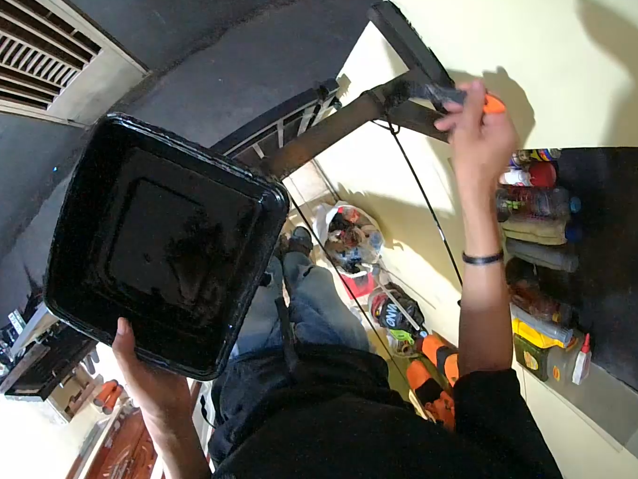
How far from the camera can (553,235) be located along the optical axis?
0.49 meters

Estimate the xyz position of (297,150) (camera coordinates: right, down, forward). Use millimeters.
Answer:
(-29, -123, 383)

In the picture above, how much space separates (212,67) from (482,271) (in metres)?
2.25

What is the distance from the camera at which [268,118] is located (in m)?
0.76

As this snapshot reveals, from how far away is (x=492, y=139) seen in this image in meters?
0.25

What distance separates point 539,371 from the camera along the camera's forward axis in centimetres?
62.4

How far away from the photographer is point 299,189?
7.234 ft

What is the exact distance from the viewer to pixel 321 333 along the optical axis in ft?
1.82

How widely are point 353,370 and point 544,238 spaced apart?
1.713 ft

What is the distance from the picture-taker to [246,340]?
1.805 feet

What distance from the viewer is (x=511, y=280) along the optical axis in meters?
0.65

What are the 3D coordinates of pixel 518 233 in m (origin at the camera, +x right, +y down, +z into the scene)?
(0.489, -0.017, 0.586)

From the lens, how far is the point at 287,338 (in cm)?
51.3

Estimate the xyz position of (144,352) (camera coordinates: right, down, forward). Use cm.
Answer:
(-16.3, 10.4, 21.8)
